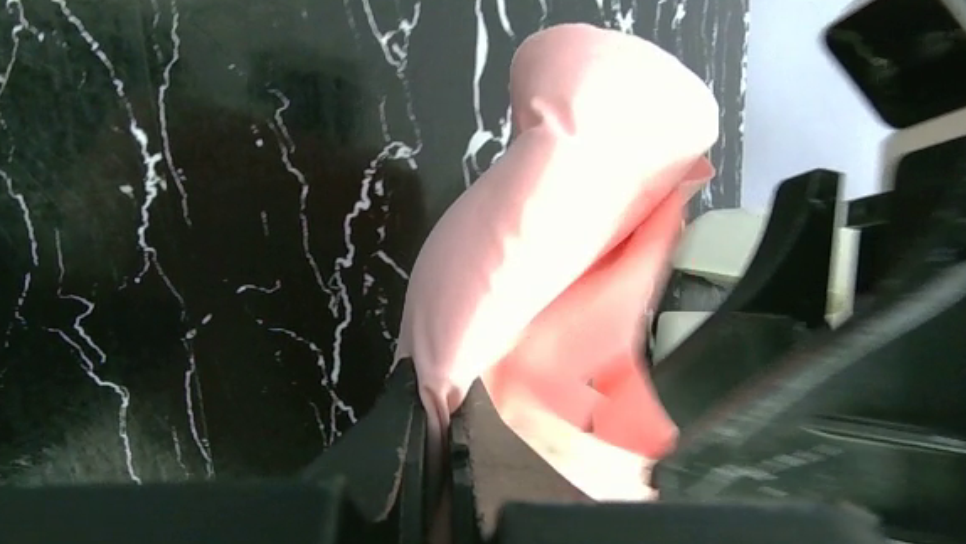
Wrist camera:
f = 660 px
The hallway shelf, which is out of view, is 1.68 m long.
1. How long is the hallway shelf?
The hallway shelf is 1.68 m long.
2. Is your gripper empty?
No, it is holding something pink.
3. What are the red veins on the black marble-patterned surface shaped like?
The veins are white, not red; they're jagged, branching lines
4. What is the depth gap between the gripper fingertips and the point near <567, 218>, along the approach direction only? Answer in a sentence.
Along the gripper's pointing direction, the point near <567, 218> lies ahead of the fingertips by 1.5 centimetres.
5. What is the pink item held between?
Your dark gripper fingers
